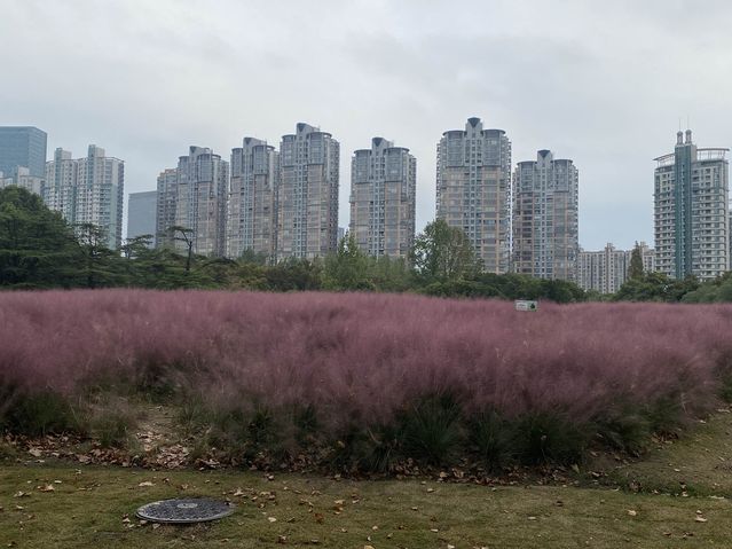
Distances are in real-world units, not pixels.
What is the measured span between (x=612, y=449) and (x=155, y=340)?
5.83 meters

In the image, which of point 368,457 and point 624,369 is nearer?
point 368,457

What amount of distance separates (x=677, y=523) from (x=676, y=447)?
2.41 m

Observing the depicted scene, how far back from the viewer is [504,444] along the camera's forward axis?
5417 millimetres

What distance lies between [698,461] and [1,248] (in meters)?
27.4

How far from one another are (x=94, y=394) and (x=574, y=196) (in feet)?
204

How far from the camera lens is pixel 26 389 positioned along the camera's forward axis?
19.8ft

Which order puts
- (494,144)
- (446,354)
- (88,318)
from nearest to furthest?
(446,354)
(88,318)
(494,144)

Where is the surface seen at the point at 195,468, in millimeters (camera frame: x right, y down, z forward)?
(-1553, 1762, 5318)

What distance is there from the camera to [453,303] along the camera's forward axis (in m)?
13.7

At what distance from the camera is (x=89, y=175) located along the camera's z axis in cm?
6859

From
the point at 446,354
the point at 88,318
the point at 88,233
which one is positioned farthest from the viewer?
the point at 88,233

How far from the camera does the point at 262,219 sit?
215 feet

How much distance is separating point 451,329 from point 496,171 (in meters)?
53.6

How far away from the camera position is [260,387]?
18.8 ft

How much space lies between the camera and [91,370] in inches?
270

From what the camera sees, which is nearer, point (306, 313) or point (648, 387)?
point (648, 387)

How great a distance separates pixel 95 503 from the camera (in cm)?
432

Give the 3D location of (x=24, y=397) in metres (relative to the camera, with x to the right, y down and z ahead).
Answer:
(-3.51, 1.26, 6.02)

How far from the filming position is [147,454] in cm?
554

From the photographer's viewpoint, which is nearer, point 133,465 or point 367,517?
point 367,517

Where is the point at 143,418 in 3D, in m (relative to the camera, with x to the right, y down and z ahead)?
(-2.48, 1.61, 6.52)

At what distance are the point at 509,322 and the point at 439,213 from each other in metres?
53.1
